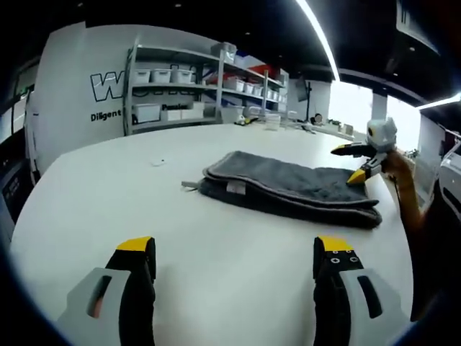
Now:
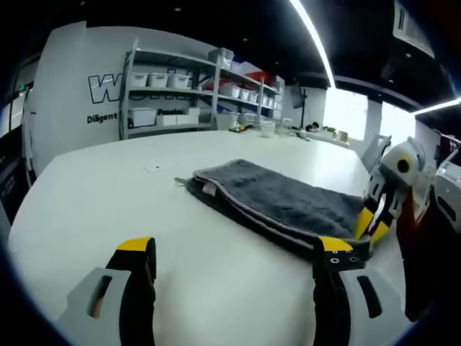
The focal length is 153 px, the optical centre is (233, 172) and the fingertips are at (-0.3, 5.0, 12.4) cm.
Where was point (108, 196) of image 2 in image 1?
[112, 192]
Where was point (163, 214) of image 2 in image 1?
[167, 209]
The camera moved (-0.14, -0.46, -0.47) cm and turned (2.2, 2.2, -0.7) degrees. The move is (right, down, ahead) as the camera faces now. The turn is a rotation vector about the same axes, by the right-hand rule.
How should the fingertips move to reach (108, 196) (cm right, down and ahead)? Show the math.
In image 1: (112, 192)
Lens distortion: too large to triangulate
Estimated depth ≈ 22.4 cm
Right of the camera ≈ -24.7 cm
Down from the camera ≈ 4.8 cm
From the fingertips = (right, down, depth) − fingertips = (-24.7, 4.8, 22.4) − (-0.3, 5.0, 12.4) = (-24.4, -0.2, 10.0) cm
Between the fingers? no
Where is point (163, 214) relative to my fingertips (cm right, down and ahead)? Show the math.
In image 1: (167, 209)
Lens distortion: small
Corrected for the turn = (167, 209) rotated by (-2.2, -2.2, 0.7) degrees = (159, 215)
Disparity in x = 159 − 163 = -4 px, too small to triangulate
Estimated depth ≈ 21.3 cm
Right of the camera ≈ -10.8 cm
Down from the camera ≈ 6.5 cm
From the fingertips = (right, down, depth) − fingertips = (-10.8, 6.5, 21.3) − (-0.3, 5.0, 12.4) = (-10.5, 1.5, 8.9) cm
Between the fingers? no
